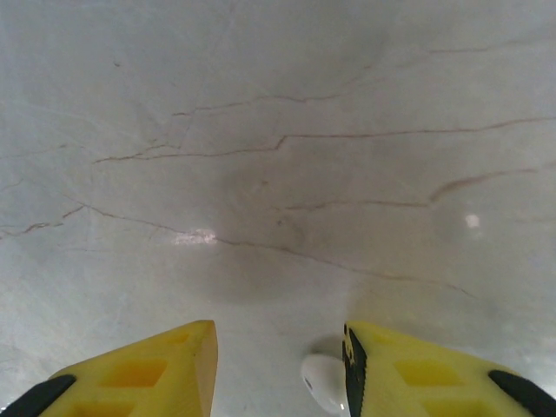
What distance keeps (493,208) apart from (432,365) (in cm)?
3.5

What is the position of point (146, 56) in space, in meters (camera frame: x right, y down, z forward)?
(-0.027, -0.033, 0.072)

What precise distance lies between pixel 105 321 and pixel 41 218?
42mm

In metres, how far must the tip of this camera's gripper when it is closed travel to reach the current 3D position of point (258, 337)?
0.015

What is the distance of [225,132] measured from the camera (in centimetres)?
7.6

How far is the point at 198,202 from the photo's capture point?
0.087m

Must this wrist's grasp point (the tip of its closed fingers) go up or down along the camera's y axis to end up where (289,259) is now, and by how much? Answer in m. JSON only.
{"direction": "up", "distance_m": 0.022}

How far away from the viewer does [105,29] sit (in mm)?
71

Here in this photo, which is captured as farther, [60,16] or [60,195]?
[60,195]

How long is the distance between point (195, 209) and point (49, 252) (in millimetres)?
57

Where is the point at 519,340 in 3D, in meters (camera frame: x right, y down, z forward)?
(0.062, 0.033, 0.085)

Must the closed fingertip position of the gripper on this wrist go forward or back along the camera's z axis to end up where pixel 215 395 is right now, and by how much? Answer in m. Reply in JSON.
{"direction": "forward", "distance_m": 0.034}

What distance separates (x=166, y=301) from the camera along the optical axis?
0.353ft

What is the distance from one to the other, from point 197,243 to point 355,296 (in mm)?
45

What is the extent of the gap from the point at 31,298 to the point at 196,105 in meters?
0.102

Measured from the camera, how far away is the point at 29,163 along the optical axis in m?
0.093

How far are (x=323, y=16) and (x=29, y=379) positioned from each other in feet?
0.616

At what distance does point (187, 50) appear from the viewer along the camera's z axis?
7.0 centimetres

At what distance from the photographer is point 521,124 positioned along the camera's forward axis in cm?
6.3

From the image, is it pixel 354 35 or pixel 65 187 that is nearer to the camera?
pixel 354 35

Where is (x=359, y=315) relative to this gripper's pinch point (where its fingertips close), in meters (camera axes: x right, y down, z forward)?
(0.022, -0.006, 0.000)

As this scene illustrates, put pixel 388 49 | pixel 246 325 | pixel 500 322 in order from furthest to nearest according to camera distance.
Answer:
pixel 246 325 → pixel 500 322 → pixel 388 49

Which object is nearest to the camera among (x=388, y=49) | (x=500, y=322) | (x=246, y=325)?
(x=388, y=49)

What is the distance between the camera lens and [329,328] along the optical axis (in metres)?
0.098

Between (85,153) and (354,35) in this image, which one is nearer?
(354,35)

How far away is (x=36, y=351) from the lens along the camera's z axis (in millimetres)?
140

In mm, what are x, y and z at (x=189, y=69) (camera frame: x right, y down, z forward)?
(-18, -30, 71)
